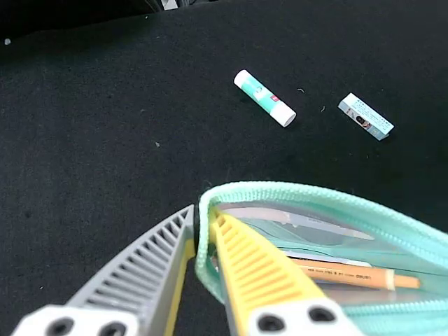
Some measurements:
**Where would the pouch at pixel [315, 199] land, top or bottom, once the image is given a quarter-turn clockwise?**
bottom

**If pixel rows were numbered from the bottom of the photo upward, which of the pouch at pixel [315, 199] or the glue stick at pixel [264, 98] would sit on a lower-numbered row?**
the pouch

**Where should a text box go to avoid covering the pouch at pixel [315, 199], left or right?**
left

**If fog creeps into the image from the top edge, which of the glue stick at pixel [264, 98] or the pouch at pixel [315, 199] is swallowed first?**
the glue stick

